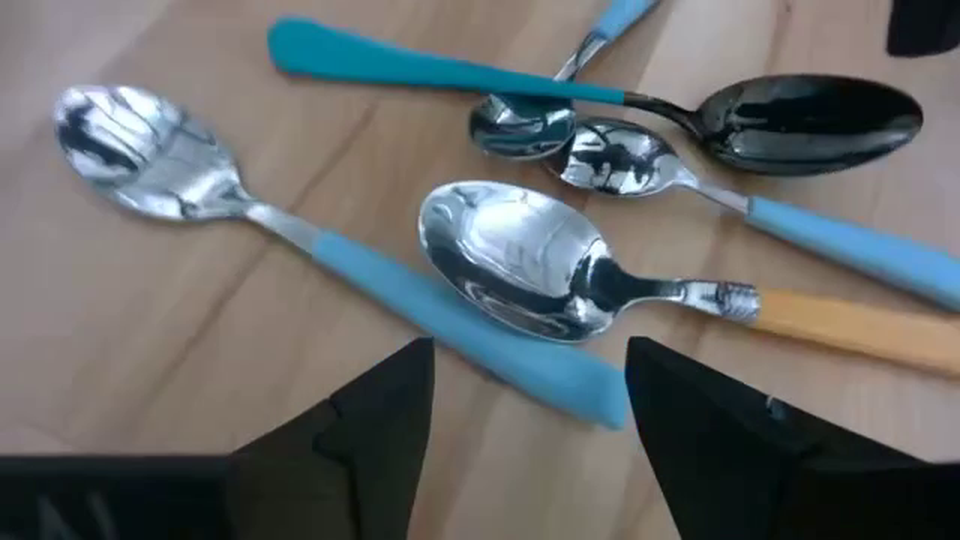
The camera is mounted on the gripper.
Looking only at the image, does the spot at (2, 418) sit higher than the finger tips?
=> No.
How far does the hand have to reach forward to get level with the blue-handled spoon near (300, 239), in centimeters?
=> The blue-handled spoon near (300, 239) is 2.3 cm ahead.
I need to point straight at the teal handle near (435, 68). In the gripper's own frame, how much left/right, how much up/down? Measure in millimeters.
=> To center the teal handle near (435, 68) on the tool axis, the gripper moves 25 mm left and 62 mm up.
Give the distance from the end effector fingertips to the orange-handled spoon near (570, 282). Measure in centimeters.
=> That's about 2.0 cm.
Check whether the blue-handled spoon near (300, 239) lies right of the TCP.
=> No
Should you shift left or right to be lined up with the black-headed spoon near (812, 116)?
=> right
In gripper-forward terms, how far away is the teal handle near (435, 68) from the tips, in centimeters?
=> Roughly 6.6 cm.
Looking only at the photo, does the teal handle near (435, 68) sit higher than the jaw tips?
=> Yes.
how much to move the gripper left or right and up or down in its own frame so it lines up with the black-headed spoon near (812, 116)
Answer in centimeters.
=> It's 8.8 cm right and 4.9 cm up in the gripper's frame.
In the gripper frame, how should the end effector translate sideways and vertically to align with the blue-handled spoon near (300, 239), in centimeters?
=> Shift 5.7 cm left and 2.0 cm up.
